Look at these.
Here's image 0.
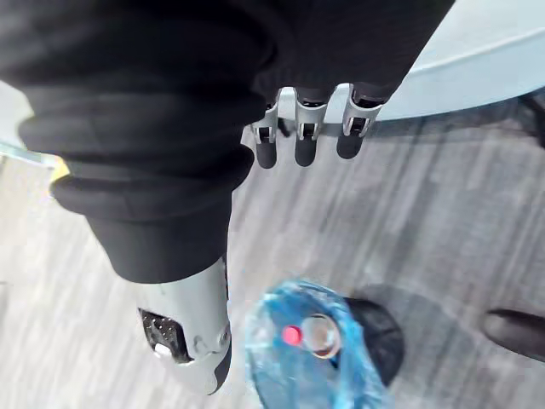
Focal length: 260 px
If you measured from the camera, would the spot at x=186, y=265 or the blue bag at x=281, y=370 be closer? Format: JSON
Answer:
{"estimate": "spot at x=186, y=265"}
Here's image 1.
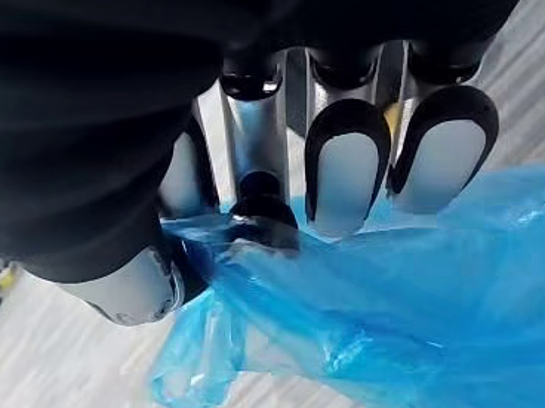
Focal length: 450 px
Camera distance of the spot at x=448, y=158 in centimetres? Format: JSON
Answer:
{"estimate_cm": 10.5}
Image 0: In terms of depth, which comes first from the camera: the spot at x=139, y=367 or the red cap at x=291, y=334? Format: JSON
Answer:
{"estimate": "red cap at x=291, y=334"}
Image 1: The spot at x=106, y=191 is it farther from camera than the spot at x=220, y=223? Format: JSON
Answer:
{"estimate": false}
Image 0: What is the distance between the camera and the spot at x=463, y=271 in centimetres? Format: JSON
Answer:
{"estimate_cm": 49.0}
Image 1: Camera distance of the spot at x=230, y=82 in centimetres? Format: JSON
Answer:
{"estimate_cm": 9.6}
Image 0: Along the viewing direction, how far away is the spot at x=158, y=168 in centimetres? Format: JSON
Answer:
{"estimate_cm": 5.0}
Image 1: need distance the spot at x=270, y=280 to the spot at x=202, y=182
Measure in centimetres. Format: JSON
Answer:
{"estimate_cm": 2.7}
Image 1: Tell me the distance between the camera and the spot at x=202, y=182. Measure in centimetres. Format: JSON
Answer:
{"estimate_cm": 10.5}
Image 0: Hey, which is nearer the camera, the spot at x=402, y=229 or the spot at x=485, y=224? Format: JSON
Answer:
{"estimate": "spot at x=485, y=224"}
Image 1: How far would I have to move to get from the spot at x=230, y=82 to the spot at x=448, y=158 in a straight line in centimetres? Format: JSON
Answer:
{"estimate_cm": 5.1}
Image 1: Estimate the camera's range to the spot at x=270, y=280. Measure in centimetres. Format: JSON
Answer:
{"estimate_cm": 10.3}
